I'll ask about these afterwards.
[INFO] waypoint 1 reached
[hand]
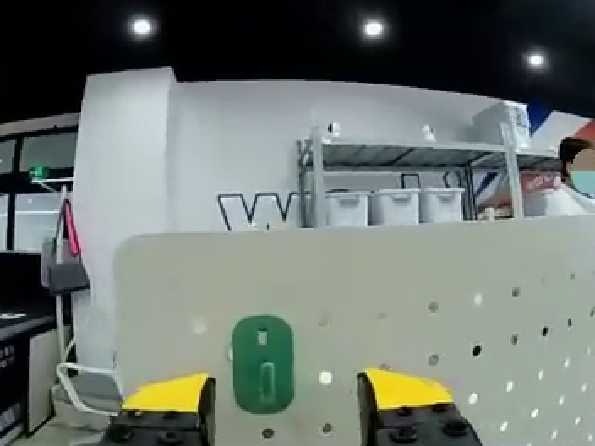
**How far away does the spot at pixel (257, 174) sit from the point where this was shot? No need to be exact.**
From the viewpoint of this photo, the spot at pixel (257, 174) is 2.6 m away.

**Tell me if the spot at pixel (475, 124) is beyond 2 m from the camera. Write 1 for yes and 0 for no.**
1

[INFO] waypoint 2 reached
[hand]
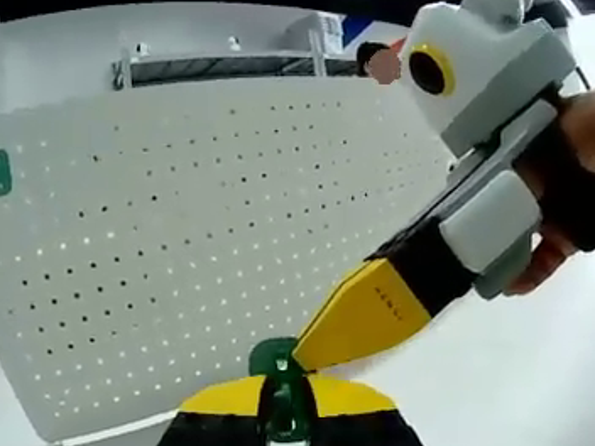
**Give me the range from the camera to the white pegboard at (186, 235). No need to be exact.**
Relative to the camera, the white pegboard at (186, 235) sits at a depth of 0.4 m.

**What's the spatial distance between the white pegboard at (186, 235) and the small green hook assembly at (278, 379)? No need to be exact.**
The real-world distance between the white pegboard at (186, 235) and the small green hook assembly at (278, 379) is approximately 0.3 m.

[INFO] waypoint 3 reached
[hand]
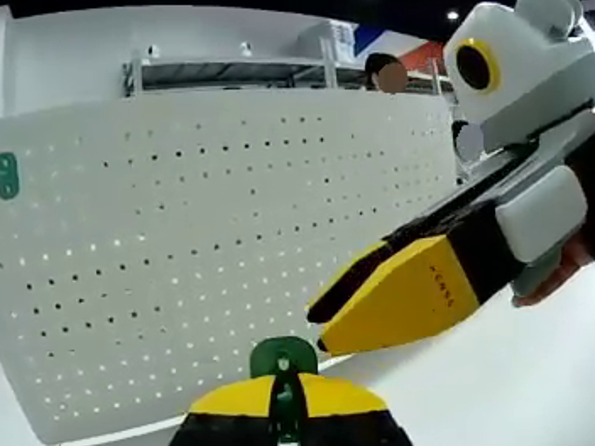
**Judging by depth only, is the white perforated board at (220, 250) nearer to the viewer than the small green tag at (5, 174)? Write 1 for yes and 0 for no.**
0

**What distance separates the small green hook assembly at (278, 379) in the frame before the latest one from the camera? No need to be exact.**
The small green hook assembly at (278, 379) in the frame before the latest one has a depth from the camera of 0.1 m.

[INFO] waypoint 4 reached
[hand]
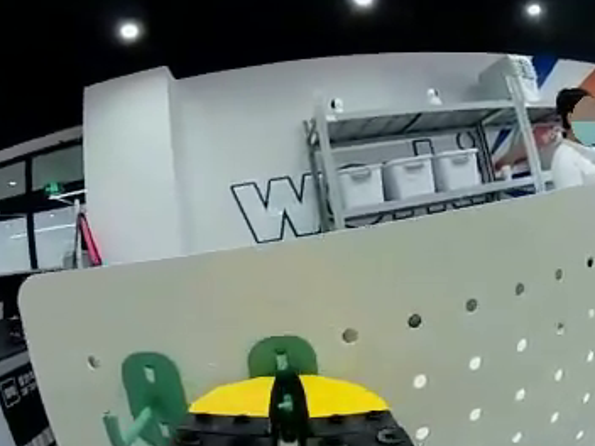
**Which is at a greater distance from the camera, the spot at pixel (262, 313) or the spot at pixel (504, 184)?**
Given the spot at pixel (262, 313) and the spot at pixel (504, 184), the farther one from the lens is the spot at pixel (504, 184).

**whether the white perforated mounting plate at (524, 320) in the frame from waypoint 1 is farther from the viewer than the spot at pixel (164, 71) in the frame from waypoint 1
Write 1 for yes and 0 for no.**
0

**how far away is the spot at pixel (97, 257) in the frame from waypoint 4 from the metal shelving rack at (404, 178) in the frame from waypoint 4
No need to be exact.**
From the metal shelving rack at (404, 178) in the frame from waypoint 4 to the spot at pixel (97, 257) in the frame from waypoint 4 it is 2.1 m.

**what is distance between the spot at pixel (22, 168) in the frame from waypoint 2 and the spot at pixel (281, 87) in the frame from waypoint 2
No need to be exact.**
The spot at pixel (22, 168) in the frame from waypoint 2 and the spot at pixel (281, 87) in the frame from waypoint 2 sit about 0.3 m from each other.

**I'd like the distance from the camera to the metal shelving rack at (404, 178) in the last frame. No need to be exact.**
The distance from the camera to the metal shelving rack at (404, 178) in the last frame comes out to 2.1 m.

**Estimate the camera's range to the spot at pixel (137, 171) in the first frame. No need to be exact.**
Relative to the camera, the spot at pixel (137, 171) in the first frame sits at a depth of 2.2 m.

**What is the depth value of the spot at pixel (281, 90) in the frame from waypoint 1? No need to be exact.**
The spot at pixel (281, 90) in the frame from waypoint 1 sits 2.8 m from the camera.

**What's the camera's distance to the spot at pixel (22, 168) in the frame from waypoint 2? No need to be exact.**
Looking through the camera, the spot at pixel (22, 168) in the frame from waypoint 2 is about 0.3 m away.

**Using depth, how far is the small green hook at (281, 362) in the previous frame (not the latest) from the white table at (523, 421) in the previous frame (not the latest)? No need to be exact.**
The distance from the small green hook at (281, 362) in the previous frame (not the latest) to the white table at (523, 421) in the previous frame (not the latest) is 0.3 m.

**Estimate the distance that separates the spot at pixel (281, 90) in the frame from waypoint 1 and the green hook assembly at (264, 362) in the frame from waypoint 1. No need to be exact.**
The distance separating the spot at pixel (281, 90) in the frame from waypoint 1 and the green hook assembly at (264, 362) in the frame from waypoint 1 is roughly 2.9 m.

